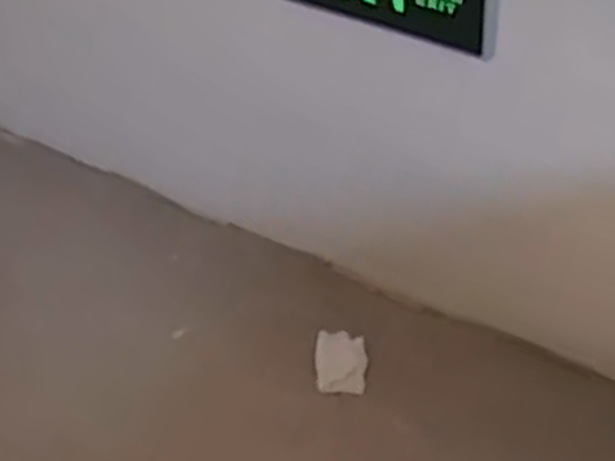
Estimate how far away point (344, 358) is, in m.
1.446
